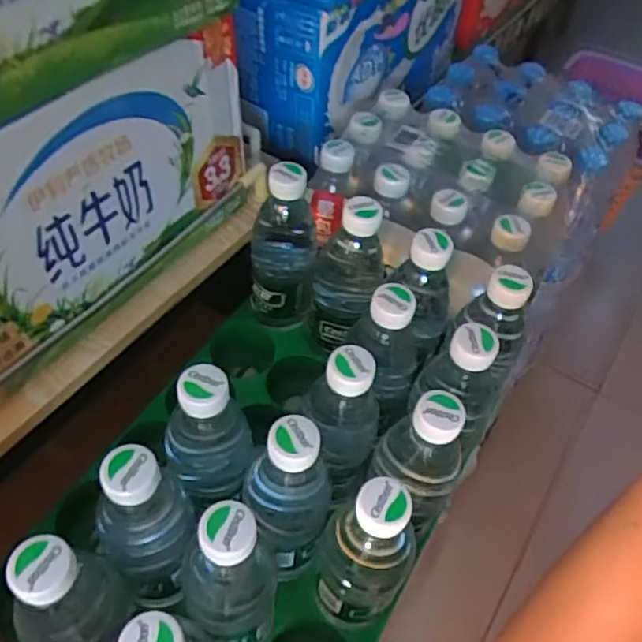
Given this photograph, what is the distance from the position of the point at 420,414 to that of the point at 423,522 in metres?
0.143

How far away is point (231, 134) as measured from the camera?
0.578 metres

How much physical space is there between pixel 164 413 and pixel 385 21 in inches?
18.73

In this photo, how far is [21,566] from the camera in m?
0.325

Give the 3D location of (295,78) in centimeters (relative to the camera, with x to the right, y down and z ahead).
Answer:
(-2.7, -25.2, 65.3)

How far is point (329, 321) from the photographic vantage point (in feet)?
1.994

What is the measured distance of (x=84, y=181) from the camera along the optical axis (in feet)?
1.479

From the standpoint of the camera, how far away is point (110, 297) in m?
0.528

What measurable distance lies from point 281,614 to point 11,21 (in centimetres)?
45.1

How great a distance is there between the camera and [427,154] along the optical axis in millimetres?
628

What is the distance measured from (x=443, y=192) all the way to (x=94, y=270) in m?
0.314

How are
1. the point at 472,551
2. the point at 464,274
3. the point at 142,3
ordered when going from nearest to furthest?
the point at 142,3 < the point at 464,274 < the point at 472,551

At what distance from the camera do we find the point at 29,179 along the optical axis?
408 mm

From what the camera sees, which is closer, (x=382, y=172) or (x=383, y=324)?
(x=383, y=324)

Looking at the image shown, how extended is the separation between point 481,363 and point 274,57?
406 mm

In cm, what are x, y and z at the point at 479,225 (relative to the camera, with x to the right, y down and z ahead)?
(14.8, -8.9, 58.5)

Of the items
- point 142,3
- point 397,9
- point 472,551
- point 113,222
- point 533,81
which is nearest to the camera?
point 142,3

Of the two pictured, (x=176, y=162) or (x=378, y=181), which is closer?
(x=176, y=162)

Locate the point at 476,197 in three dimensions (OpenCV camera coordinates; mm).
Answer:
(147, -117, 595)

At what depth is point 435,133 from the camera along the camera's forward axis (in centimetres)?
66.0

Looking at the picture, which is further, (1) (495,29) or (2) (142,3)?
(1) (495,29)

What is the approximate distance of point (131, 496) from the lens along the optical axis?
0.361m

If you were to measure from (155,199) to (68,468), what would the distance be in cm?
46.1
